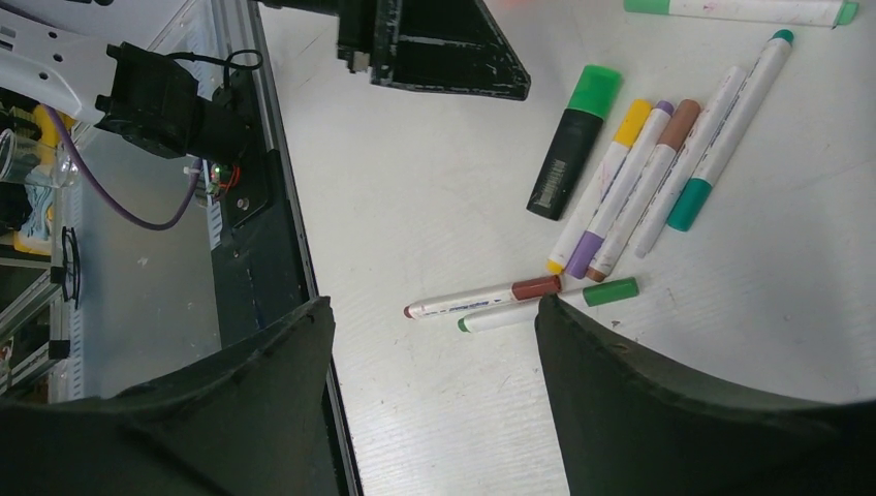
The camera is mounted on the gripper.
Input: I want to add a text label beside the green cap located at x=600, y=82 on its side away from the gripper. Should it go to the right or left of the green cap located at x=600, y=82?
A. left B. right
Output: B
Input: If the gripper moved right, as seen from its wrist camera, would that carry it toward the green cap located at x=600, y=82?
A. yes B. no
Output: A
